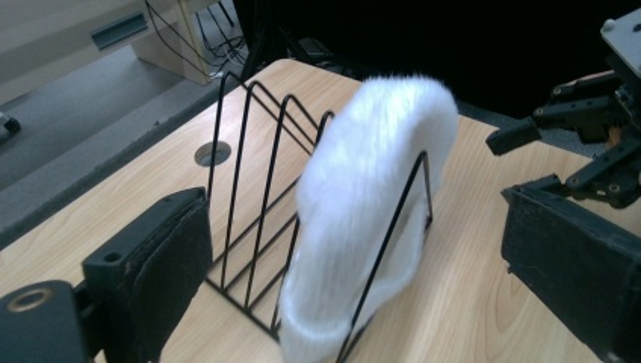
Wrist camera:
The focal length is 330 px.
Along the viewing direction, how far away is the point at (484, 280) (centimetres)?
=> About 30.9 cm.
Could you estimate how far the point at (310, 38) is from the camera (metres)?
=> Roughly 1.659 m from the viewpoint.
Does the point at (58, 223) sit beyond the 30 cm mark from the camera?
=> Yep.
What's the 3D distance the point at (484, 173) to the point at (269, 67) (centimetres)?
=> Close to 39.1 cm.
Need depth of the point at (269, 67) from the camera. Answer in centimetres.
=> 57.8 cm.
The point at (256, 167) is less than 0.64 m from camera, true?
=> Yep.
